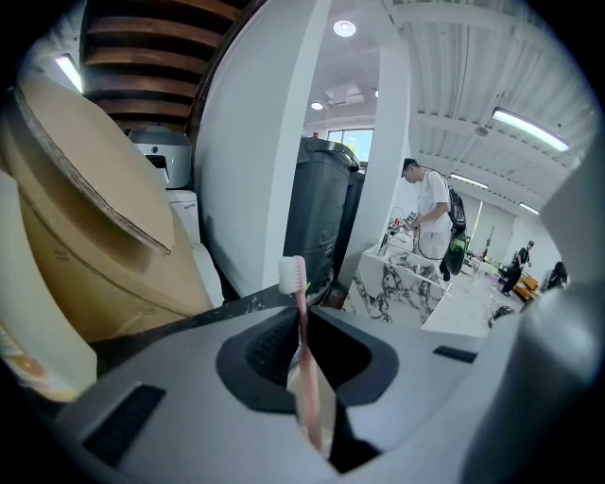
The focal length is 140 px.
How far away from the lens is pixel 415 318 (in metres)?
0.55

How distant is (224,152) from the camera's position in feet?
2.29

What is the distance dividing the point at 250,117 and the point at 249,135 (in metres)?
0.09

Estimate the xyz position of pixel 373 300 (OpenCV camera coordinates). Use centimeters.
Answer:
(39.2, 33.6, 70.3)

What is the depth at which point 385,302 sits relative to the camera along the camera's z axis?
2.166 ft

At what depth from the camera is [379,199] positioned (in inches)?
37.88

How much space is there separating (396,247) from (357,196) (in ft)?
1.91

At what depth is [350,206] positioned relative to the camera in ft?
4.15

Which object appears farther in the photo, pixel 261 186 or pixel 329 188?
pixel 329 188

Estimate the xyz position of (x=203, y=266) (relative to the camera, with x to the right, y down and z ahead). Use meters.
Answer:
(-0.375, 0.101, 0.470)

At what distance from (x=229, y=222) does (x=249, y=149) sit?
39.3cm

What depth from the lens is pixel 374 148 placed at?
0.91m

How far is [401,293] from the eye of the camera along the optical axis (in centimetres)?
60.2

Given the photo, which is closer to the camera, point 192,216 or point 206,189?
point 192,216

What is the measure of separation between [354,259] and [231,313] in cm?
111.6

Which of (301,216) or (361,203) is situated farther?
(361,203)

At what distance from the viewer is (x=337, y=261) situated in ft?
4.57

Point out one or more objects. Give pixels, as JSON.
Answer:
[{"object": "toothbrush", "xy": [304, 364]}]
